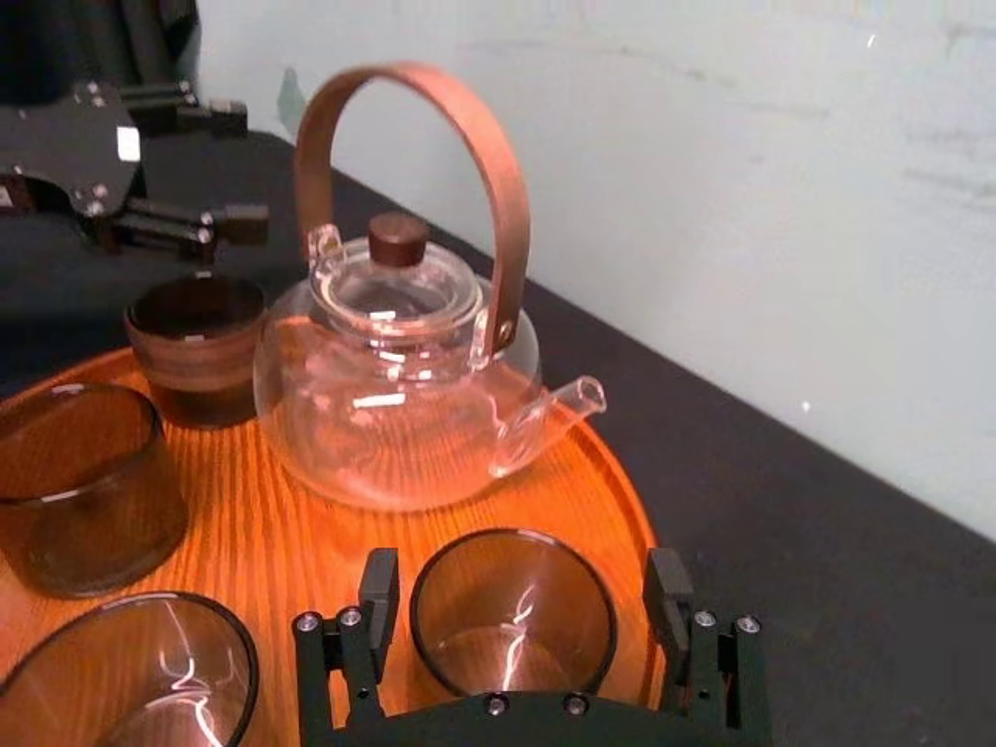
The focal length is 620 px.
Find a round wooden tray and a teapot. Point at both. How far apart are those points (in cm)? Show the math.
Round wooden tray: pixel (274, 551), depth ≈ 27.1 cm
Teapot: pixel (399, 392), depth ≈ 26.2 cm
Gap in the image plane ≈ 9.1 cm
Depth gap = 27.1 - 26.2 = 0.9 cm
Distance = √(gap in the image plane² + depth gap²) = √(9.1² + 0.9²) = 9.1 cm
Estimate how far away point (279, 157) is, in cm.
68.8
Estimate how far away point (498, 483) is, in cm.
31.8
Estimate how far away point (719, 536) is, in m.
0.31
